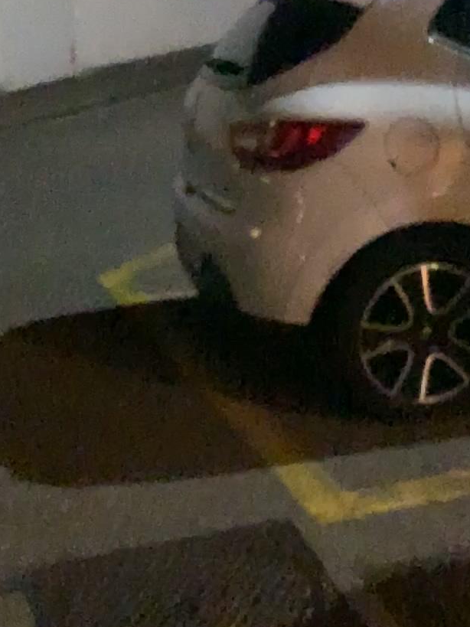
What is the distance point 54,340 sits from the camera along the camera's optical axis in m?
4.88

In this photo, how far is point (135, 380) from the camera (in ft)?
14.5

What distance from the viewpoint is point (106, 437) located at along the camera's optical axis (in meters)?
3.89

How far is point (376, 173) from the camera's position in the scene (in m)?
3.57

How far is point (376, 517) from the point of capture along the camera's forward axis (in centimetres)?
327

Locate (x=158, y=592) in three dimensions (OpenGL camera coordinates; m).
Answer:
(-0.18, -0.67, -2.95)

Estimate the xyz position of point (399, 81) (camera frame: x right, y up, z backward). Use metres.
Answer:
(0.48, 0.68, -3.62)

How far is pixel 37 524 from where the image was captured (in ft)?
11.0

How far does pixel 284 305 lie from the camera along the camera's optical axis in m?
3.66

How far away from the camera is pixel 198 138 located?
4.07 meters

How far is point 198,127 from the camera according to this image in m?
4.05
